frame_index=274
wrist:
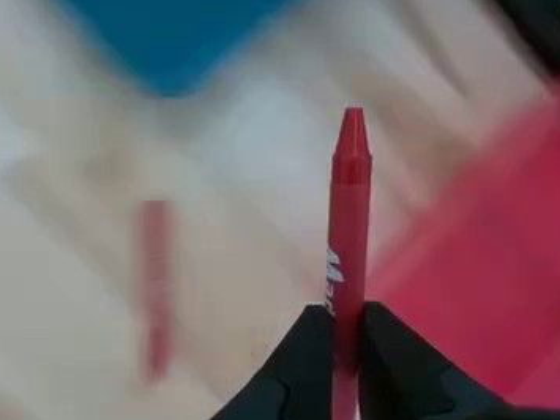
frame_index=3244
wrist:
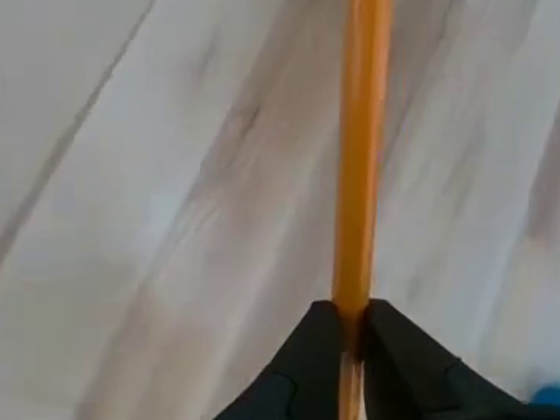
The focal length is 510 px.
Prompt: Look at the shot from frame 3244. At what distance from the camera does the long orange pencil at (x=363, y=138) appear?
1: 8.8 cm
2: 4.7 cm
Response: 1

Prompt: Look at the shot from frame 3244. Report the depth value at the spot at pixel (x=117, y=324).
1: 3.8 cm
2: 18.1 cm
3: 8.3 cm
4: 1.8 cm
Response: 2

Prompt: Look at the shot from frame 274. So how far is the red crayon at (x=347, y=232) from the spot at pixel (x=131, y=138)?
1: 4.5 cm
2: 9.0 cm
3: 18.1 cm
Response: 3

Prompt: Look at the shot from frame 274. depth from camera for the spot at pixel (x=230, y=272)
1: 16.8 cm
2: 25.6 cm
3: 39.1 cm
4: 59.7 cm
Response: 2

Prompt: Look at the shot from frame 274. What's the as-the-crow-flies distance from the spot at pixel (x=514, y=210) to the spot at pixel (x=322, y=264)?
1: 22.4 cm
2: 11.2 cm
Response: 2

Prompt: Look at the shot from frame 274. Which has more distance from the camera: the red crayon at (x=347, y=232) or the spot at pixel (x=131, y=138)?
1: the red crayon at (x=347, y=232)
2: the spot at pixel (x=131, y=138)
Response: 2

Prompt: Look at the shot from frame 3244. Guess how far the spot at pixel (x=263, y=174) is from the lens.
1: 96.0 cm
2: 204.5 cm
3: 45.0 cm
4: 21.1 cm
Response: 4

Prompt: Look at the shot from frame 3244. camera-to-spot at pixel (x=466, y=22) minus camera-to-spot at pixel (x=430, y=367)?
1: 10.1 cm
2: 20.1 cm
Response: 2

